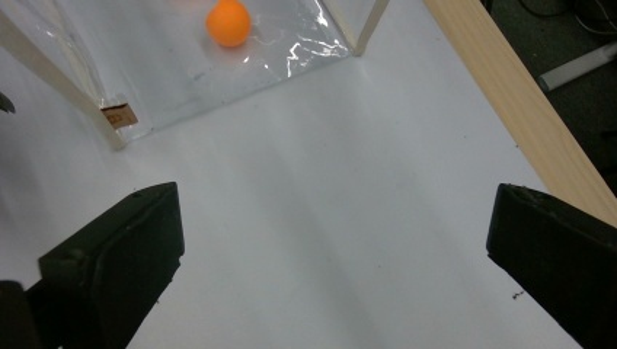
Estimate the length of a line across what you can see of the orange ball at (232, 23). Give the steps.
Real span ≈ 3.8 cm
Opposite edges: (205, 23), (249, 23)
Span in pixels = 249 - 205 = 44 px
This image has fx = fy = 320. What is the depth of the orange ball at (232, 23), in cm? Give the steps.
Distance = focal length · real span / span in pixels = 320 · 3.8 / 44 = 27.6 cm
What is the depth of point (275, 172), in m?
0.279
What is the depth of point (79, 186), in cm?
25.0
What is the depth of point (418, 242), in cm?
28.5
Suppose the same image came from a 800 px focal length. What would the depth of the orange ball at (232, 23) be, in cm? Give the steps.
Distance = focal length · real span / span in pixels = 800 · 3.8 / 44 = 69.1 cm
